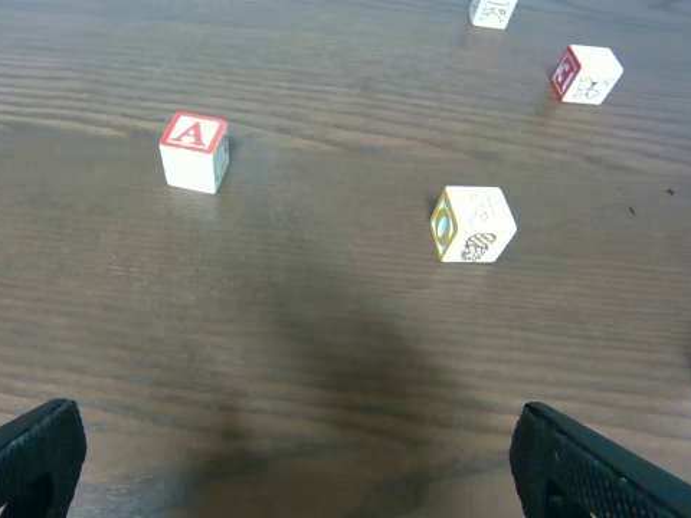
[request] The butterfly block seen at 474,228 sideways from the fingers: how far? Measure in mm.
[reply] 89mm to the right
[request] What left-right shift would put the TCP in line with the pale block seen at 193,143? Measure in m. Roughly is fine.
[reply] 0.05m to the left
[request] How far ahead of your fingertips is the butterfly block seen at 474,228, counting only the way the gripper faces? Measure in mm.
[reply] about 143mm
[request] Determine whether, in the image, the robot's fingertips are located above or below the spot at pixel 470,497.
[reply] above
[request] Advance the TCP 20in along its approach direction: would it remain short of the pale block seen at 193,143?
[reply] no
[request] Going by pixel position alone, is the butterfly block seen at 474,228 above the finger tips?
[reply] yes
